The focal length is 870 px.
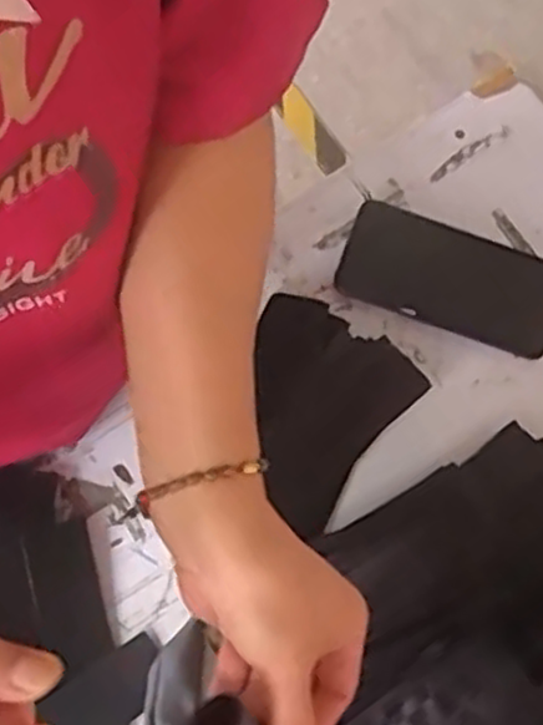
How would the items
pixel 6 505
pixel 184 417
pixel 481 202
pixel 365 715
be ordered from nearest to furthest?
pixel 184 417
pixel 365 715
pixel 6 505
pixel 481 202

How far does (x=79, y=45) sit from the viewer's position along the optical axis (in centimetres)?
28.3

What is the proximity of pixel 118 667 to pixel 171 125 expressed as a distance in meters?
0.39

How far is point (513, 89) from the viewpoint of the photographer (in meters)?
0.72

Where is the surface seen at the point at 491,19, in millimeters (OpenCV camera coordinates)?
(375, -585, 1492)

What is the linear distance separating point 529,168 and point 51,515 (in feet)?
1.49

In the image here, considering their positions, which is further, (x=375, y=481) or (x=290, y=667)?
(x=375, y=481)

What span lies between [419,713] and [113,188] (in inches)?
14.30

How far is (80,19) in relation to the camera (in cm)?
27.6

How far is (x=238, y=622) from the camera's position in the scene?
39.2cm

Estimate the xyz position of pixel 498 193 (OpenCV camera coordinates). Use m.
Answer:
(0.180, -0.133, 0.691)

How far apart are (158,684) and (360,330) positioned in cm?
28.8

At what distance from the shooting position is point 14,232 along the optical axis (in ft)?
1.07

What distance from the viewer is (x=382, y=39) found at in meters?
1.52

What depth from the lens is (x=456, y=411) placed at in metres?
0.65

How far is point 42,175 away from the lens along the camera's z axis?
30.9 cm

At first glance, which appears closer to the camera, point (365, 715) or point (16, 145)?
point (16, 145)

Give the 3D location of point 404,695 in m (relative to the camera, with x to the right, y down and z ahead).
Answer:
(0.080, 0.202, 0.528)

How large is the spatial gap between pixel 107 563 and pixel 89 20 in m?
0.43

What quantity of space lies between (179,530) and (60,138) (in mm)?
183

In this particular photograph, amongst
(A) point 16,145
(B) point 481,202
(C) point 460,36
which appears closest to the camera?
(A) point 16,145

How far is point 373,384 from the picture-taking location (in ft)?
2.11

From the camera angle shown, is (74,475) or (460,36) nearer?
(74,475)
